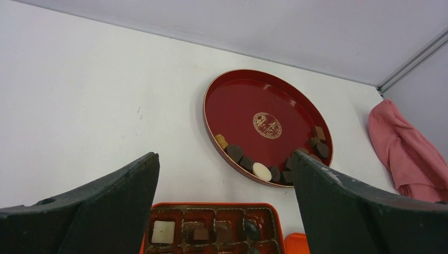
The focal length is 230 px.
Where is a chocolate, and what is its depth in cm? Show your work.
Location: (234, 150)
Edges: (228, 145), (241, 158)
Size in the image = sqrt((241 - 228)^2 + (158 - 145)^2) = 18 px
True size: about 3.3 cm
Distance from the camera = focal length * true size / size in the image = 230 * 3.3 / 18 = 42.2 cm
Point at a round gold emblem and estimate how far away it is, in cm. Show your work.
Location: (266, 124)
Edges: (255, 114), (278, 136)
Size in the image = sqrt((278 - 255)^2 + (136 - 114)^2) = 32 px
True size: about 7.0 cm
Distance from the camera = focal length * true size / size in the image = 230 * 7.0 / 32 = 50.3 cm
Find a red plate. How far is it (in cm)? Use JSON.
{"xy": [259, 112], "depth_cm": 51.5}
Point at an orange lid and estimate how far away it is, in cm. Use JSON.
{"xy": [296, 243], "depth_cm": 36.8}
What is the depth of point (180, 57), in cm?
53.6
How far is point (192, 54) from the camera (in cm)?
55.8
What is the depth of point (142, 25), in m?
0.55
